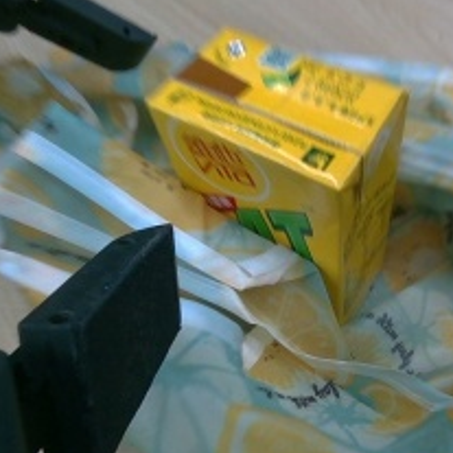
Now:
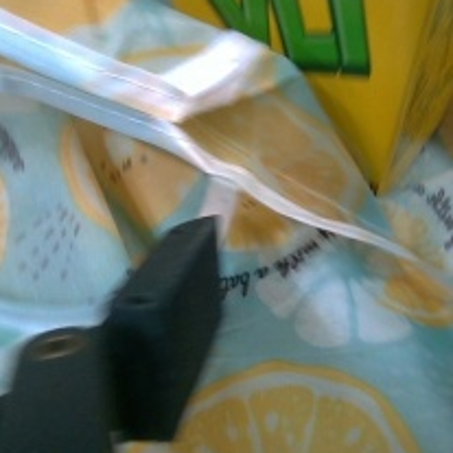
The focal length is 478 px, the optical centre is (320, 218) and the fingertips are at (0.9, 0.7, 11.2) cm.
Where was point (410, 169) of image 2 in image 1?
[363, 304]
